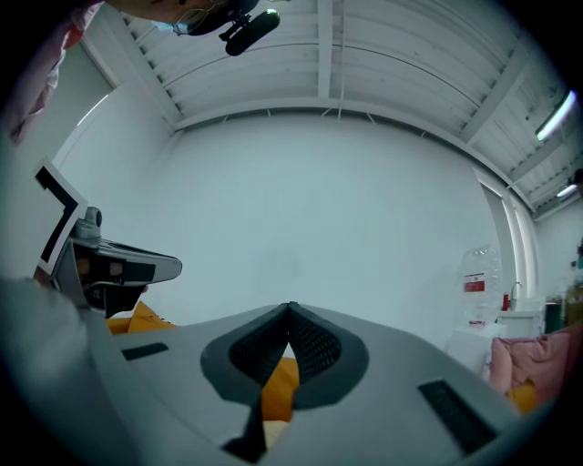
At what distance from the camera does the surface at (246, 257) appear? 74.2 centimeters
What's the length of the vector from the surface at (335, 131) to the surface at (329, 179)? 57.9 centimeters
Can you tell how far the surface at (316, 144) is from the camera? 97.0 centimeters
